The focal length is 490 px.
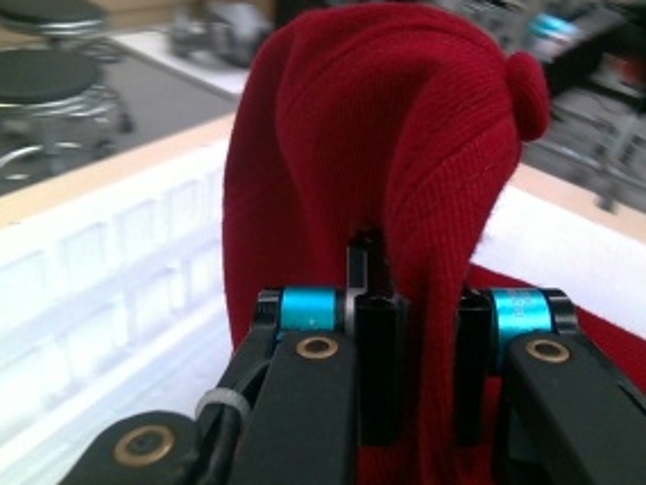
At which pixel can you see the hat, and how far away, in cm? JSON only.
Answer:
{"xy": [386, 189], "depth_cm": 9.0}

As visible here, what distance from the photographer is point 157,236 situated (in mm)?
362

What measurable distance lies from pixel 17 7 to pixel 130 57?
1.053 meters

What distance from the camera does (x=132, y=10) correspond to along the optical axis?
2704mm

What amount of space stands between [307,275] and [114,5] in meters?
2.967

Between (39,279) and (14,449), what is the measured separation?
0.310ft

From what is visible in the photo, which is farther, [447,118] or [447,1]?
[447,1]

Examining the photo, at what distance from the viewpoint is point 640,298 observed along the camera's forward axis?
1.380 ft

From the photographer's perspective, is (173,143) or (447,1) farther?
(447,1)

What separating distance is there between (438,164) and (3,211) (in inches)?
18.08

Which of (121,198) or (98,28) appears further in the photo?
(98,28)

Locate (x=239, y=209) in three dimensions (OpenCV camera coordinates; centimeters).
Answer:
(-2.6, -1.0, 15.6)

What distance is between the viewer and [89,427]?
0.278 metres

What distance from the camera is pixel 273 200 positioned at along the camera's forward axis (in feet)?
0.482

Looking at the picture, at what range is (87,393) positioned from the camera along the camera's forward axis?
0.282 metres

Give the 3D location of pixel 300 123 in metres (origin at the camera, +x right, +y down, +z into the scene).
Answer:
(-0.005, -0.026, 0.109)

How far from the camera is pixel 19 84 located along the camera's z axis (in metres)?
1.125

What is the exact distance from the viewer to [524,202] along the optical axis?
0.528 metres
